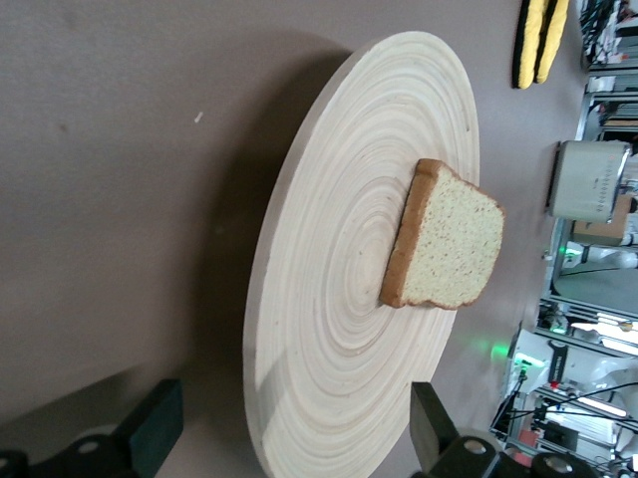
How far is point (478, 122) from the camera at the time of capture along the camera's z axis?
480 millimetres

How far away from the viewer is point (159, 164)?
0.481ft

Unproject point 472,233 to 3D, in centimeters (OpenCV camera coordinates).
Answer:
(13.1, -0.9, 33.7)

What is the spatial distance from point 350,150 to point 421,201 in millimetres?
99

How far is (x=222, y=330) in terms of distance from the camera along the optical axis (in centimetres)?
19.1

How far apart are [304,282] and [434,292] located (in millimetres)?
158

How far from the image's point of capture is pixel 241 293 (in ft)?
0.65

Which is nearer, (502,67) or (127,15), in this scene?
(127,15)

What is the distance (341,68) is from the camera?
6.41 inches

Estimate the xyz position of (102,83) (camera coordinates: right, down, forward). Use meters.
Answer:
(-0.072, -0.052, 0.125)

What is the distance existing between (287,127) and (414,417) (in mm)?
148

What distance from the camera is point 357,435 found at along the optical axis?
0.28m

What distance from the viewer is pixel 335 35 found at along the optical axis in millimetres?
219

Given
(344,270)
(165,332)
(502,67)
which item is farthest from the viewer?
(502,67)

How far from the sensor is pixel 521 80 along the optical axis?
0.57 m

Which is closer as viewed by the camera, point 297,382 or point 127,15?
point 127,15

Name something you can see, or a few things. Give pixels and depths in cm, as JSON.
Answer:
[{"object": "toaster", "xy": [590, 179], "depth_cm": 117.0}, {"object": "mitts", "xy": [538, 41], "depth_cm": 57.9}, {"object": "plate", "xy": [329, 300], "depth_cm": 24.1}, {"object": "bread", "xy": [449, 240], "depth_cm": 31.7}]

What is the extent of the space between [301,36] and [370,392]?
0.821 ft
